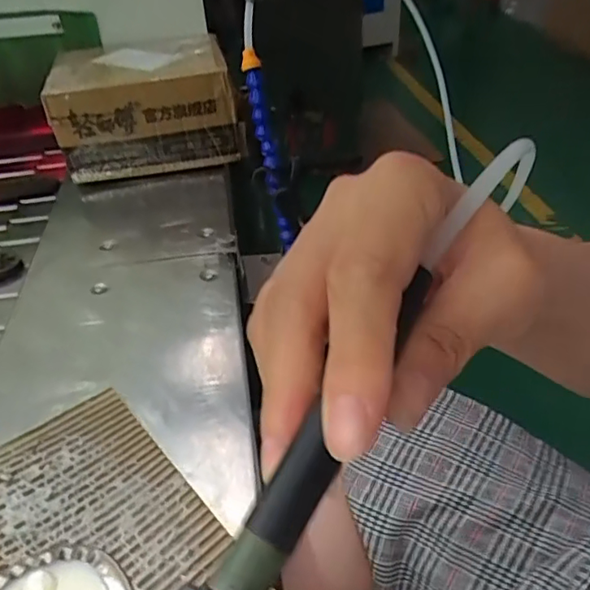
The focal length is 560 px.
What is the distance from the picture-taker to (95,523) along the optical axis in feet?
1.32

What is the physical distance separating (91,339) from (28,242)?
0.907ft

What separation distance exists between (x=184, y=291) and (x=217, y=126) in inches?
11.52

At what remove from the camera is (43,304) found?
617 millimetres

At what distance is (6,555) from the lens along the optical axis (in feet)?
1.25

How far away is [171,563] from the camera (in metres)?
0.38

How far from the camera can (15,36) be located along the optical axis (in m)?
0.89

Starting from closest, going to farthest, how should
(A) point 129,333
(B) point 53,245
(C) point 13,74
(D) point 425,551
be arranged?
1. (D) point 425,551
2. (A) point 129,333
3. (B) point 53,245
4. (C) point 13,74

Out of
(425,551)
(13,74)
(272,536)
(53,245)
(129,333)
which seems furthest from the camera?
(13,74)

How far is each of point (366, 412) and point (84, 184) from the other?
2.687ft

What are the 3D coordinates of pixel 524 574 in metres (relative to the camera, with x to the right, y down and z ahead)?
(0.163, 0.199, 0.397)

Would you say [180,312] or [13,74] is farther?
[13,74]

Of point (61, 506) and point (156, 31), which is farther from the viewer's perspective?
point (156, 31)

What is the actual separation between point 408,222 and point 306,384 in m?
0.05

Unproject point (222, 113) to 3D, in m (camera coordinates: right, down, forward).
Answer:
(-0.103, -0.257, 0.790)

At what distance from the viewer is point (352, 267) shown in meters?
0.14

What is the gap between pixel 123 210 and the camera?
2.726ft

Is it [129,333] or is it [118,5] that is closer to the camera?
[129,333]

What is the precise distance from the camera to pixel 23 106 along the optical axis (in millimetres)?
982

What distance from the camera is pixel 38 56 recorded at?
912 mm

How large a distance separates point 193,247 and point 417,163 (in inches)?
21.25

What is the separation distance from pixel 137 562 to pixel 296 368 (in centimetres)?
29.9

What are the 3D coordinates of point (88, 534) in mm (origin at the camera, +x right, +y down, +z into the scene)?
(-146, 170, 395)
